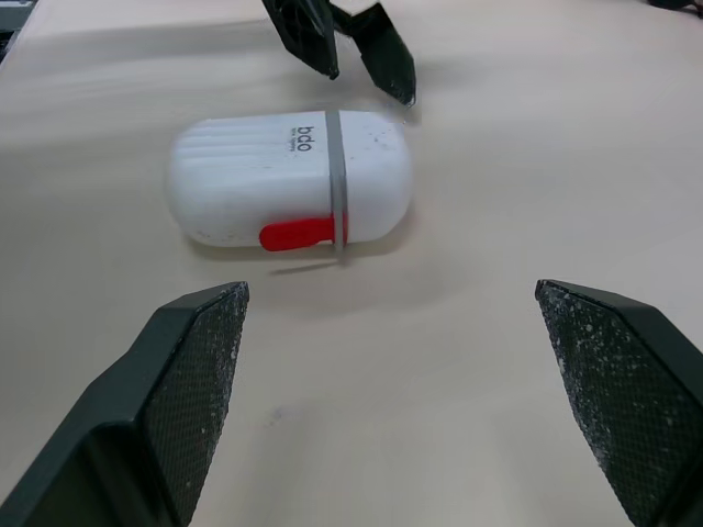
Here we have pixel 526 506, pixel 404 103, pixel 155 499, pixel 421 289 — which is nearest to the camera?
pixel 155 499

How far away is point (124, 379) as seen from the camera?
6.0 cm

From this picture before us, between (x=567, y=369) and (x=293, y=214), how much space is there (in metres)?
0.118

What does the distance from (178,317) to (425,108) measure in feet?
0.829

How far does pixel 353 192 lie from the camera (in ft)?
0.570

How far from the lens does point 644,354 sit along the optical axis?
0.216ft

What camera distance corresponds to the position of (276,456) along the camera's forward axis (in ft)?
0.343

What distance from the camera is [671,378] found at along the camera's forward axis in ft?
0.200

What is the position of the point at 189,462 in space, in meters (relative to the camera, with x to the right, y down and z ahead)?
(-0.026, 0.032, 0.068)

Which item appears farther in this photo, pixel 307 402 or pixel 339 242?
pixel 339 242

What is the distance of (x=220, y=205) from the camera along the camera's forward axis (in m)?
0.175

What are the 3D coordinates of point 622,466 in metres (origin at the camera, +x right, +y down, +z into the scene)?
(0.045, 0.034, 0.071)

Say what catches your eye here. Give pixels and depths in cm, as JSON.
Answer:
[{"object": "red latch", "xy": [297, 234], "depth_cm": 17.8}]

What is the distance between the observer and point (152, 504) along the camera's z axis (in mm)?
61

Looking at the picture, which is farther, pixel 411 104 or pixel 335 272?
pixel 411 104

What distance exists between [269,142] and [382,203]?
0.190 ft

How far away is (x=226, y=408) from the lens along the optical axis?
86 mm

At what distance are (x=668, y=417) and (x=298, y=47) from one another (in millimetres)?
225
